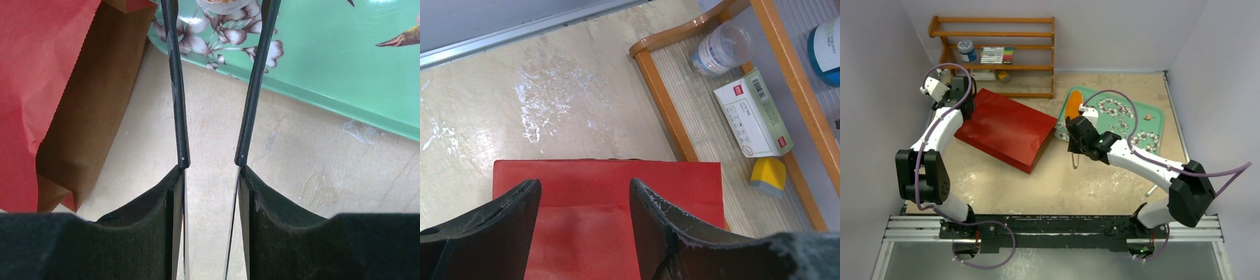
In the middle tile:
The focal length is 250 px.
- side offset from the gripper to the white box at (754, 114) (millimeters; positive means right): 213
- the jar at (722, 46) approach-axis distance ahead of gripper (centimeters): 21.8
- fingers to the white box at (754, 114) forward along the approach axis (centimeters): 16.2
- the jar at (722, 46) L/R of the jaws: right
